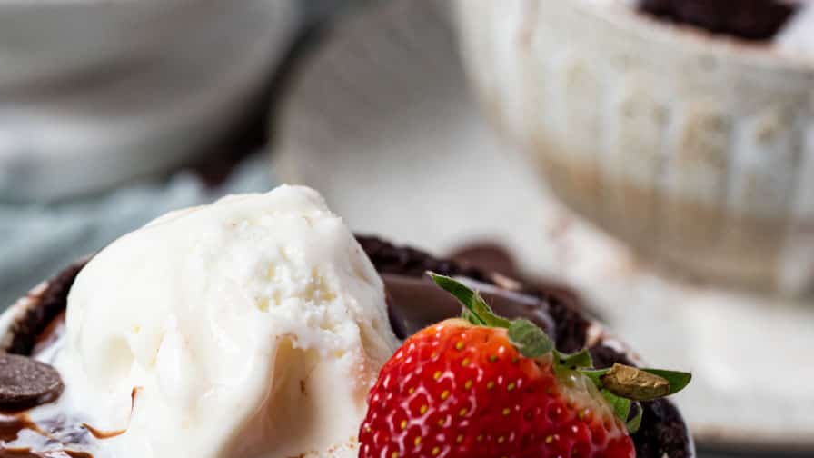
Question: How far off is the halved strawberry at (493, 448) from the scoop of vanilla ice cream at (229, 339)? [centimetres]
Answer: 4.2 centimeters

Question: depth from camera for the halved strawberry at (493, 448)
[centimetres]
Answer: 28.3 centimeters

